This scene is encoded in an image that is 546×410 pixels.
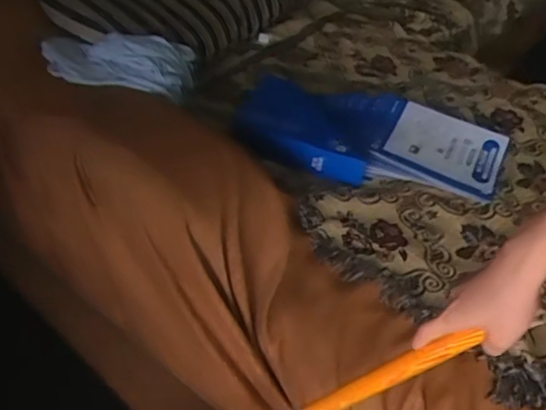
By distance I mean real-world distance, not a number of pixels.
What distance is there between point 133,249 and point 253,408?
35.9 centimetres

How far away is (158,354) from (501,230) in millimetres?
711

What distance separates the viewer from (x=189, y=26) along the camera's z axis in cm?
136.3

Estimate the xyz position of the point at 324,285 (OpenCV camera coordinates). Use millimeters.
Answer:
(87, 136, 986)

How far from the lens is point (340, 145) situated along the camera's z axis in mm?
1161

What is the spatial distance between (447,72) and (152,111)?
0.836m

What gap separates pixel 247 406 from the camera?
3.447 ft

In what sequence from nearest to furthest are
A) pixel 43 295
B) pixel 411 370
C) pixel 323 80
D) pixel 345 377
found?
1. pixel 411 370
2. pixel 345 377
3. pixel 43 295
4. pixel 323 80

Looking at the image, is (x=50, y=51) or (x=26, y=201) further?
(x=26, y=201)

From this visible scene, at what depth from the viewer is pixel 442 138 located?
1300mm

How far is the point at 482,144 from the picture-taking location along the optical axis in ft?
4.253

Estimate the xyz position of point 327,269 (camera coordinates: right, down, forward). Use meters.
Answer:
(0.095, 0.112, 1.010)

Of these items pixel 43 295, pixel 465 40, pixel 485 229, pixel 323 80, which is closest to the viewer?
pixel 485 229

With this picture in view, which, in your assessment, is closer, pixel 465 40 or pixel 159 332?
pixel 159 332

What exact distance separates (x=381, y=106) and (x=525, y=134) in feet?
1.160

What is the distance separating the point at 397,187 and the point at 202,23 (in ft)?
2.030

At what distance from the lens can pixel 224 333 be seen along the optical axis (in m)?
0.946

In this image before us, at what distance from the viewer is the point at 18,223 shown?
1.298 meters

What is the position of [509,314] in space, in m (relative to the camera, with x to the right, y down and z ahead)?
(0.189, 0.087, 0.464)

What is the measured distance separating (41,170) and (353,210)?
2.054 feet

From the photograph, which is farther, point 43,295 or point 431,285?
point 43,295

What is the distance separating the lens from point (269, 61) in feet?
4.630

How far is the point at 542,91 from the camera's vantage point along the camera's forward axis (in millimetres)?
1502
